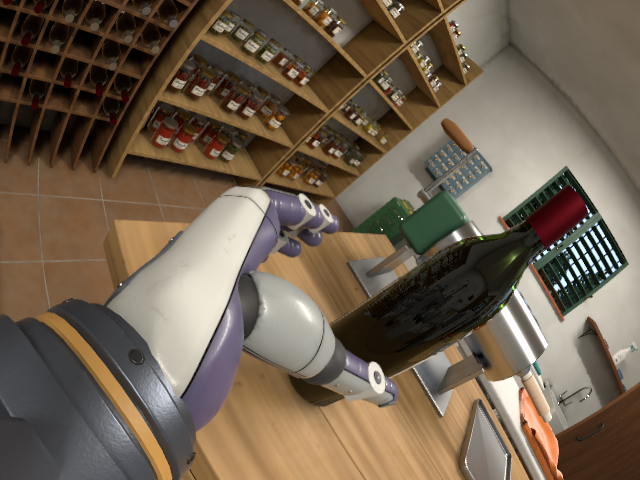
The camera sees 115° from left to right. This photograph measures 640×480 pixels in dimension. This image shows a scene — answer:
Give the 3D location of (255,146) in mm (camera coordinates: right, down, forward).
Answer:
(-438, -635, 2067)

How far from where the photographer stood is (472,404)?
1.938ft

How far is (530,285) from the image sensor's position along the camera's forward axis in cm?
242.3

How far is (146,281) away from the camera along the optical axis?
0.077 metres

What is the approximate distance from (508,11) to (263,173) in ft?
8.473

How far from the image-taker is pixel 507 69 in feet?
8.085

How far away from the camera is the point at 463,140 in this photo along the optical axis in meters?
0.512

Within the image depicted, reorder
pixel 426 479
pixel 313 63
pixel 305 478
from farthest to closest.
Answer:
pixel 313 63, pixel 426 479, pixel 305 478

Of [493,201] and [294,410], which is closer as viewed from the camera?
[294,410]

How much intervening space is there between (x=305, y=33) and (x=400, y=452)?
6.061 ft

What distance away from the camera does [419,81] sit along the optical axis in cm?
215.9

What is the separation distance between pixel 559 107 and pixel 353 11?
7.188ft

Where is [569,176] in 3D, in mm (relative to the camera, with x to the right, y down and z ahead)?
(2255, -574, 2218)

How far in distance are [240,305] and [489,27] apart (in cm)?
314.9

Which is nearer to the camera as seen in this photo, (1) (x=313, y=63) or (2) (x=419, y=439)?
(2) (x=419, y=439)

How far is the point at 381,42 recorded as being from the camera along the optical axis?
158.6 cm

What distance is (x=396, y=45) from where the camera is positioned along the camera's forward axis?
1.539 m

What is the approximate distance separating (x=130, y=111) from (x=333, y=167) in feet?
6.438

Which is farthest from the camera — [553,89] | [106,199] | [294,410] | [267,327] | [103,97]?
[553,89]

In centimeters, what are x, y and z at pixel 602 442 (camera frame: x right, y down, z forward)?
(176.8, 126.7, 112.7)

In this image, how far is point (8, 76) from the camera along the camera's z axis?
0.685 meters

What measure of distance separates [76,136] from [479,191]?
305.0cm
